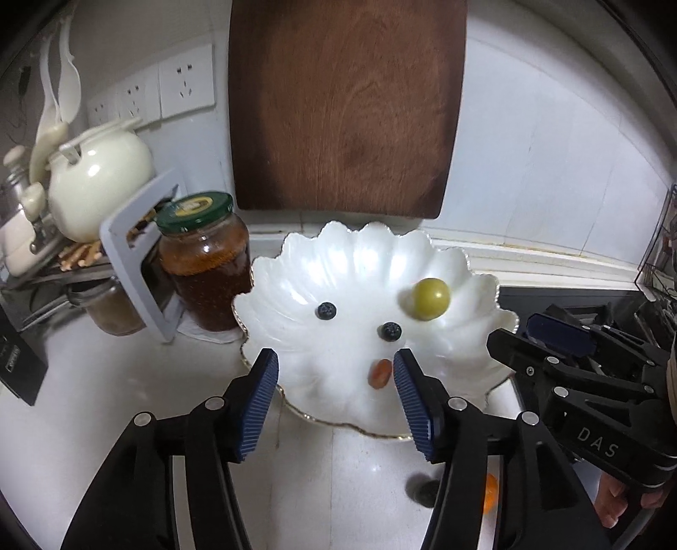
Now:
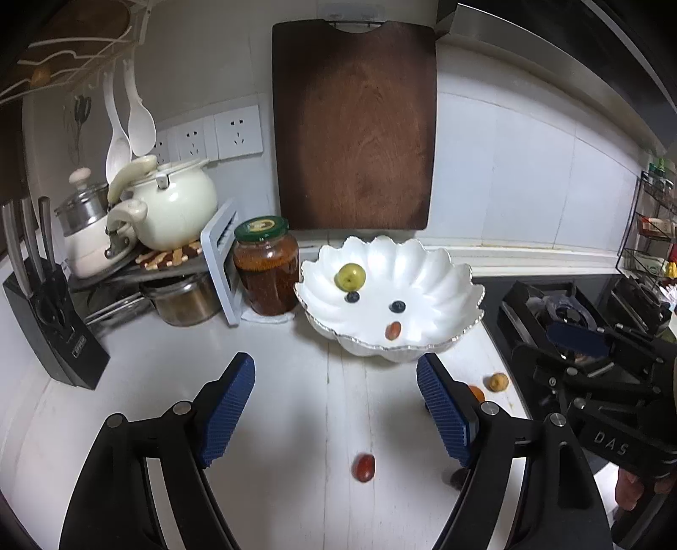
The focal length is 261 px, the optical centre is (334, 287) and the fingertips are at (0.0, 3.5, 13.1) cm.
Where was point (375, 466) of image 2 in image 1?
out of view
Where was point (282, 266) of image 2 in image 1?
[222, 266]
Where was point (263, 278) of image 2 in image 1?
[195, 284]
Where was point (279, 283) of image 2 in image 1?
[218, 291]
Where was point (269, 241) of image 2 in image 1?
[202, 230]
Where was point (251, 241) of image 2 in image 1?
[175, 231]
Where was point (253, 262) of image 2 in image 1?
[179, 261]
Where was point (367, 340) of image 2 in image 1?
[340, 384]
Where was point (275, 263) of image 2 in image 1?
[213, 262]
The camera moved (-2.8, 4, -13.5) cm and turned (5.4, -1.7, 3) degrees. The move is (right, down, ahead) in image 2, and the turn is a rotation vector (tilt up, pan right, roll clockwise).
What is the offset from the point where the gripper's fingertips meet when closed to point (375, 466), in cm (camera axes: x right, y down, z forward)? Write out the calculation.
In image 1: out of view, so can't triangulate
Depth ≈ 22.1 cm
Right of the camera ≈ 4.1 cm
Down from the camera ≈ 18.5 cm
Offset = (right, down, depth) − fingertips = (4.1, 18.5, 22.1) − (0.0, 3.5, 13.1) = (4.1, 15.0, 9.0) cm
Between the fingers? no
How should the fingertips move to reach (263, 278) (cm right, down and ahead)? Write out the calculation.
In image 1: (195, 284)
Lens distortion: too large to triangulate
Depth ≈ 36.5 cm
Right of the camera ≈ -10.2 cm
Down from the camera ≈ -1.3 cm
Offset = (right, down, depth) − fingertips = (-10.2, -1.3, 36.5) − (0.0, 3.5, 13.1) = (-10.2, -4.8, 23.4) cm
Between the fingers? no
